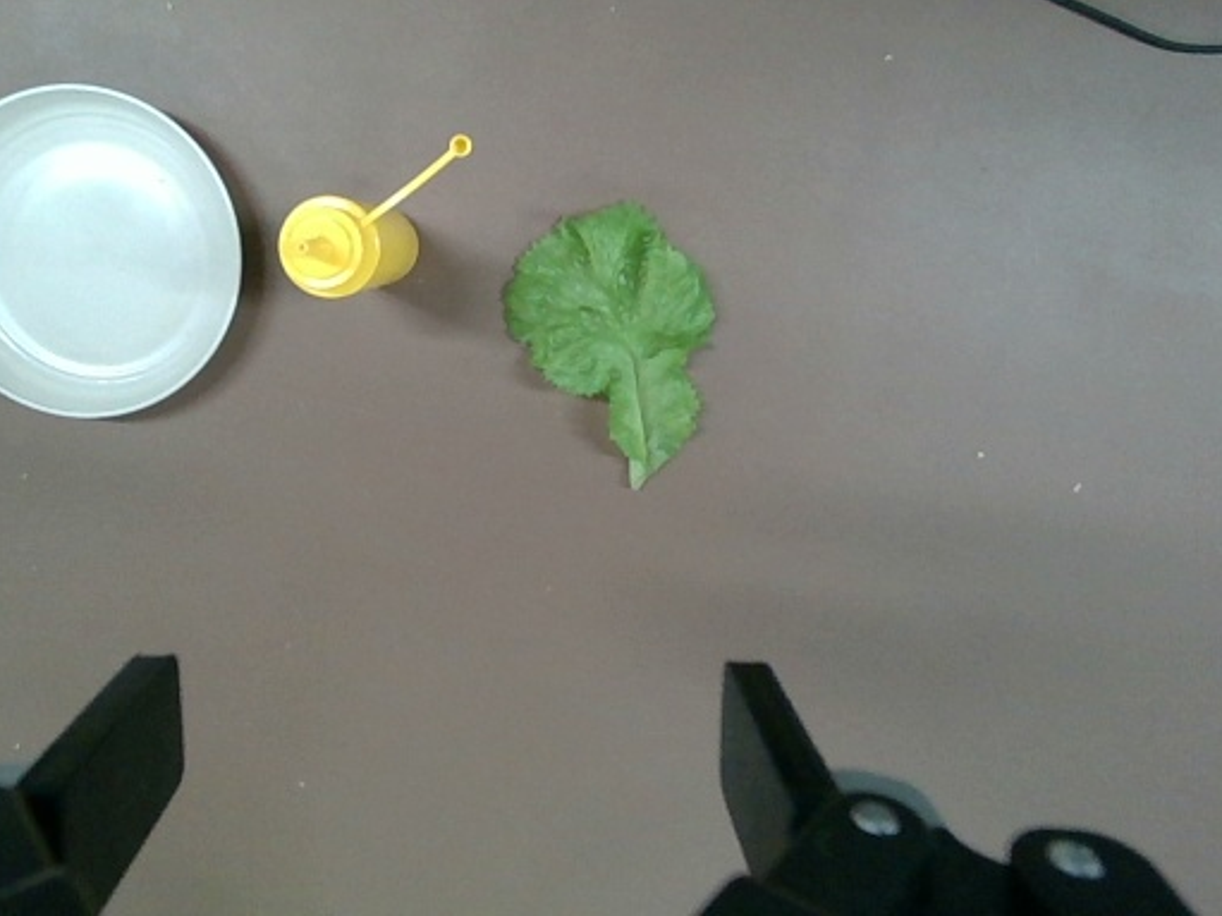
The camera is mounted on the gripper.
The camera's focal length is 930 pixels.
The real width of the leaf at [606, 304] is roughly 14.2 centimeters.
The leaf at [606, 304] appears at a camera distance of 54.9 centimeters.
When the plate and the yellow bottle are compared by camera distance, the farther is the plate.
